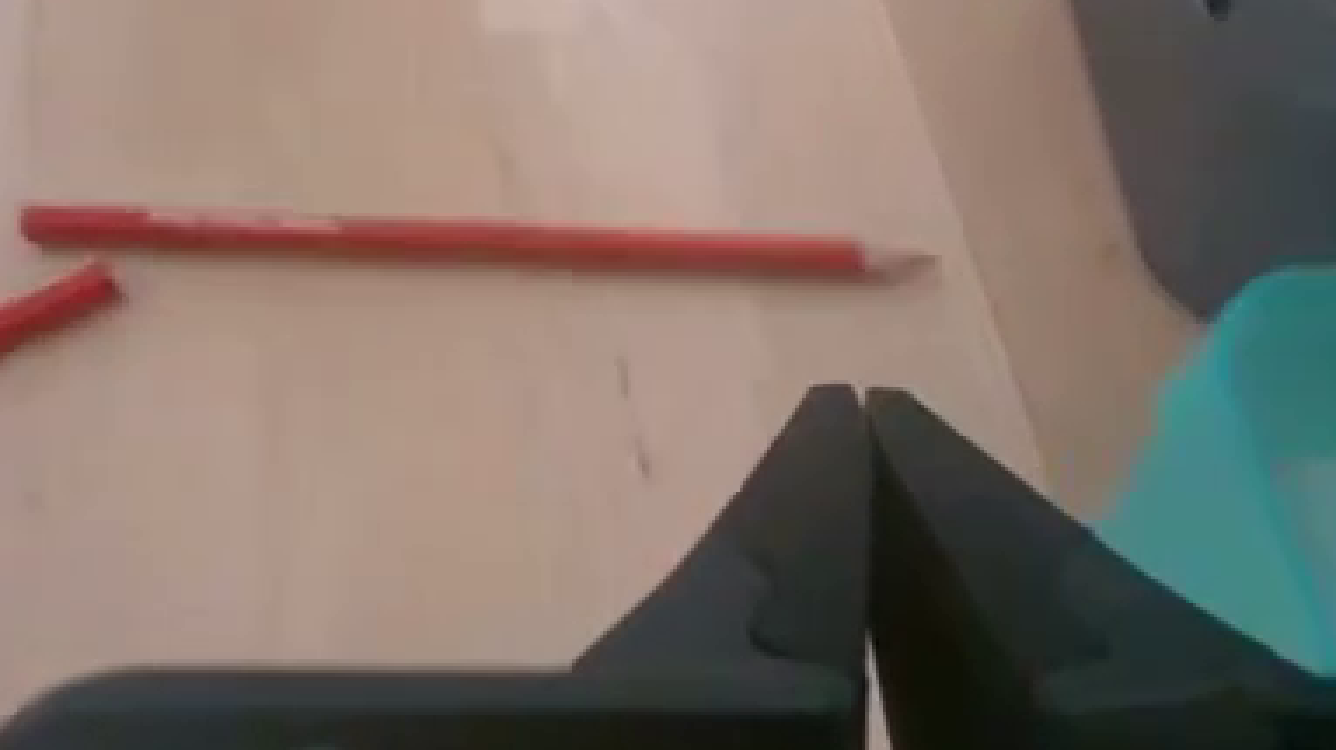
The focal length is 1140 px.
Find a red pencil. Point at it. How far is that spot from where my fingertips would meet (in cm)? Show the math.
Where the fingertips would meet: at (847, 469), depth ~ 10.9 cm
Red pencil: at (54, 225), depth ~ 21.2 cm
Forward = object depth - fingertip depth = 21.2 - 10.9 = 10.3 cm
Right of the fingertips ~ -13.9 cm
Down from the fingertips ~ -2.8 cm
Total distance = sqrt(forward**2 + right**2 + down**2) = sqrt(10.3**2 + (-13.9)**2 + (-2.8)**2) = 17.5 cm
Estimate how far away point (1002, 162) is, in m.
0.250
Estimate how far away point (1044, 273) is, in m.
0.236
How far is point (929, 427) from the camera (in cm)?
9.7
